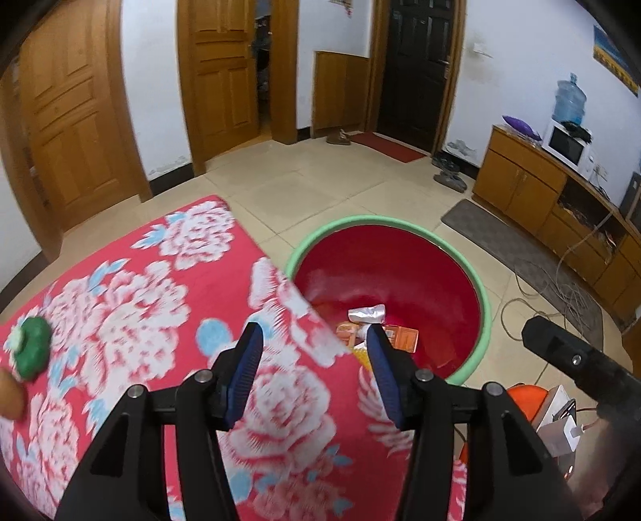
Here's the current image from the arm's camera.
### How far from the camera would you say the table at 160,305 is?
21.7 centimeters

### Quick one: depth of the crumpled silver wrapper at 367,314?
46.0 centimeters

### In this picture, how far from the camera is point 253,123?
205.5 centimeters

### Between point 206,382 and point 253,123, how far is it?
250.8 centimeters

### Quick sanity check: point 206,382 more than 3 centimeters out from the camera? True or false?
True

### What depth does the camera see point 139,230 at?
30.1 centimeters

